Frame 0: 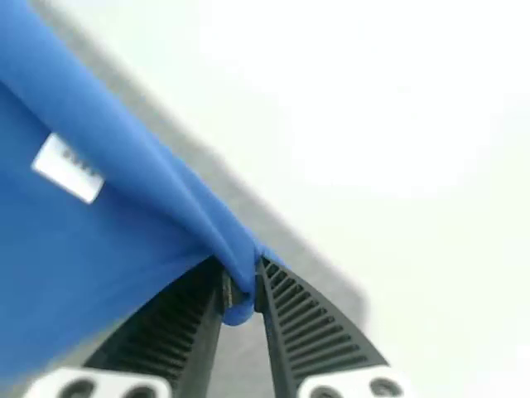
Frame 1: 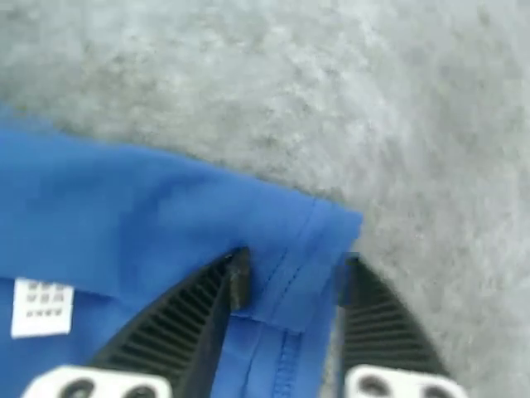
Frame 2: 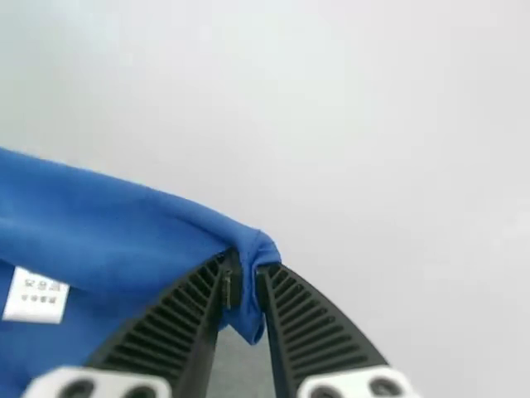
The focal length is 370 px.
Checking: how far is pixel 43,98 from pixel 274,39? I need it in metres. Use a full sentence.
Pixel 274,39 lies at a distance from pixel 43,98 of about 0.224 metres.
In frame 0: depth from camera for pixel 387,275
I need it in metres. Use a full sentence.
From where the picture was taken, pixel 387,275 is about 0.656 metres away.
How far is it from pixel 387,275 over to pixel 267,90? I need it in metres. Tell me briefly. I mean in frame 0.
distance from pixel 387,275 to pixel 267,90 is roughly 0.386 metres
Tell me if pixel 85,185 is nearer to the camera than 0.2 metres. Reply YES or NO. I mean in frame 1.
YES
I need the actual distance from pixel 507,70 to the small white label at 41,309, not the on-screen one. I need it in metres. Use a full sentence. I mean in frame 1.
In the real scene, pixel 507,70 and the small white label at 41,309 are separated by 0.163 metres, point to point.
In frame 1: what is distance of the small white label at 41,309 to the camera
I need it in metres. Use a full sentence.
Relative to the camera, the small white label at 41,309 sits at a depth of 0.105 metres.
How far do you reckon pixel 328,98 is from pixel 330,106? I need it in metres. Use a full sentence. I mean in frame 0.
The real-world distance between pixel 328,98 and pixel 330,106 is approximately 0.011 metres.
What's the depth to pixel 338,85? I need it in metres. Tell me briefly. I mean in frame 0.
Measured from the camera, pixel 338,85 is 0.465 metres away.
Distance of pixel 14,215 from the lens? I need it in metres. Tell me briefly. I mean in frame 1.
The camera is separated from pixel 14,215 by 0.100 metres.
